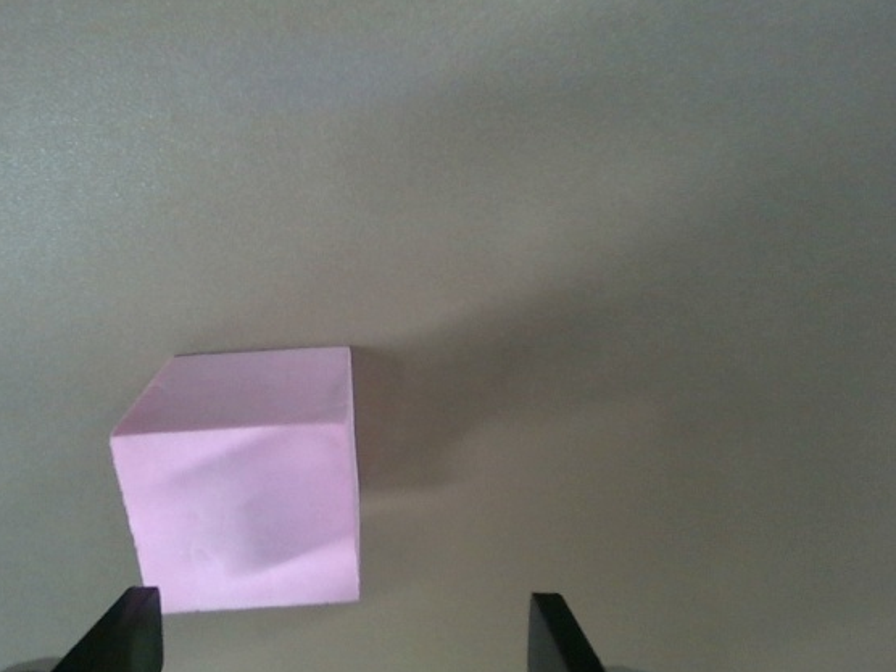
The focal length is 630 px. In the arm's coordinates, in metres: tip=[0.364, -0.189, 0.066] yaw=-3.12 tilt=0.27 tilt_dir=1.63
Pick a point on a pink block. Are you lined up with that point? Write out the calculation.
Pink block: pixel (240, 482)
Where the gripper would land: (348, 590)
Offset right in the picture ≈ -0.026 m
Offset up in the picture ≈ 0.037 m
Picture right, in the arm's axes = (cos(yaw), sin(yaw)) = (cos(-3.12), sin(-3.12)) = (-1.000, -0.022)
Picture up, in the arm's axes = (-sin(yaw), cos(yaw)) = (0.022, -1.000)
Move = offset right × picture right + offset up × picture up = -0.026 × (-1.000, -0.022) + 0.037 × (0.022, -1.000) = (0.027, -0.036) m
New position = tip + move = (0.364, -0.189) + (0.027, -0.036) = (0.391, -0.225) m
Distance to move = √(0.027² + (-0.036)²) = 0.045 m
Lined up (within 0.02 m)? 0.045 ≥ 0.02, so no
